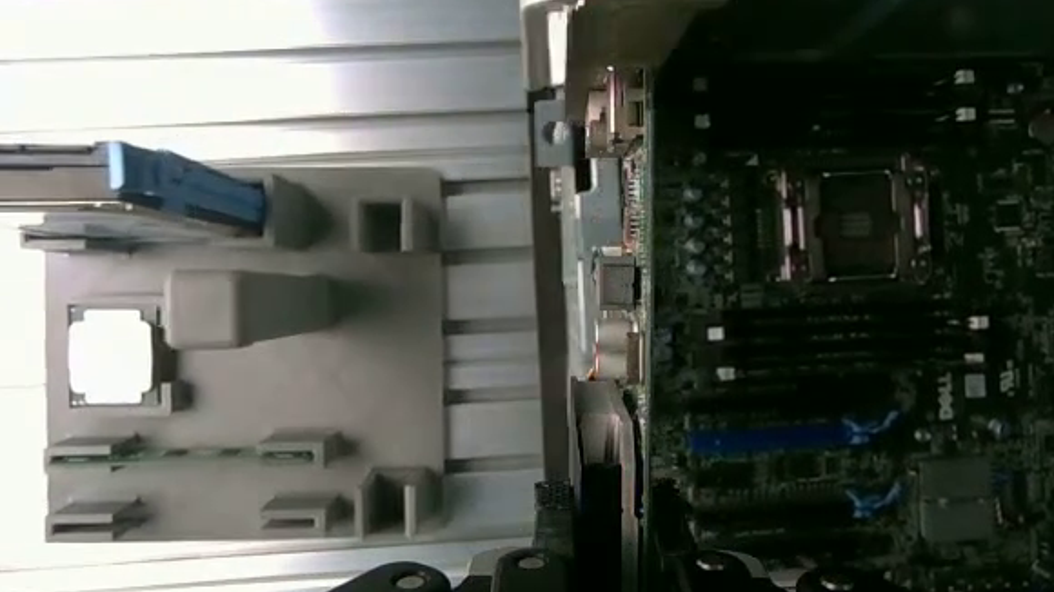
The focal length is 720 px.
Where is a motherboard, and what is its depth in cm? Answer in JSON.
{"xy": [875, 364], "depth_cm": 40.2}
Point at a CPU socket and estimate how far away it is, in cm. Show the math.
Position in the image: (855, 218)
Edges: (780, 224), (929, 218)
Span in the image = √((929 - 780)² + (224 - 218)²) = 149 px
True span ≈ 8.6 cm
Distance = focal length × true span / span in the image = 720 × 8.6 / 149 = 41.6 cm
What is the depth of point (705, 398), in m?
0.398
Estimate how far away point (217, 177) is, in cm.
31.2
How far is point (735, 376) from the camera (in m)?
0.391
